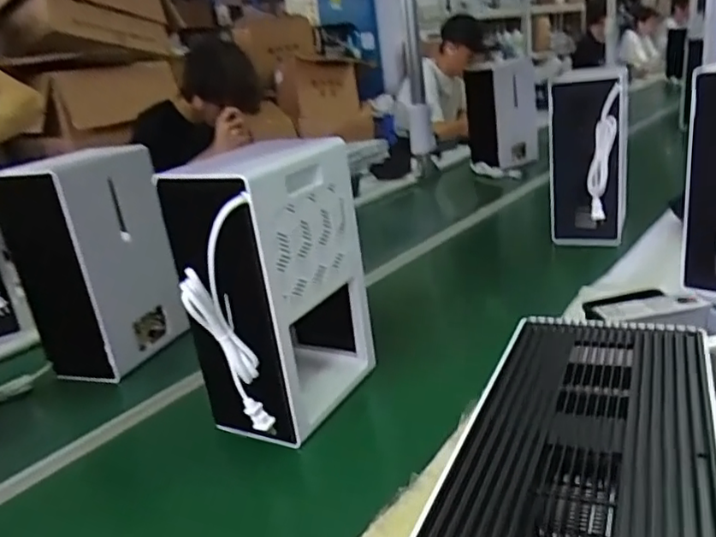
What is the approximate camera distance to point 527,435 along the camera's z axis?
36.8cm

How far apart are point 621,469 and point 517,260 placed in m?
1.407

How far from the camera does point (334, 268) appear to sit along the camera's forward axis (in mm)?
818

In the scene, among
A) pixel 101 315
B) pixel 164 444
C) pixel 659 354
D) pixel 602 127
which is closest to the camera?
pixel 659 354

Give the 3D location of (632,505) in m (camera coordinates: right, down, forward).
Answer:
(0.138, 0.119, 0.301)

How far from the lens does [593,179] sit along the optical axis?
1.205 meters

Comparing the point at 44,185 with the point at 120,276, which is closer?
the point at 44,185

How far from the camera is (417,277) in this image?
5.108 feet

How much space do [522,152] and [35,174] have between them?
1669 millimetres

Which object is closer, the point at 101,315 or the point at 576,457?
the point at 576,457

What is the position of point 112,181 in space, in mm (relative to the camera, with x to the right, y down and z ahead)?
(-401, -142, 1031)

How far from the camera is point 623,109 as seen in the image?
1168 millimetres

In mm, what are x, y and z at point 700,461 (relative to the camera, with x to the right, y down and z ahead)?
(184, 104, 321)

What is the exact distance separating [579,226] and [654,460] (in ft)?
3.447

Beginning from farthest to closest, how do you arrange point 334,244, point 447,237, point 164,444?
1. point 447,237
2. point 164,444
3. point 334,244

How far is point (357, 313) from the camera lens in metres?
0.885

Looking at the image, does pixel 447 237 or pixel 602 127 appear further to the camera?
pixel 447 237

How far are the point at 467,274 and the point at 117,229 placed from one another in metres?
0.926

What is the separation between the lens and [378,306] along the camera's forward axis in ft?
5.213

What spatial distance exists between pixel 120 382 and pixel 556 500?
0.880 meters

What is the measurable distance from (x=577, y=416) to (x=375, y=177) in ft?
5.902

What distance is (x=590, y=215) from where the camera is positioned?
4.182 ft

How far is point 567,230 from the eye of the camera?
1.328 metres
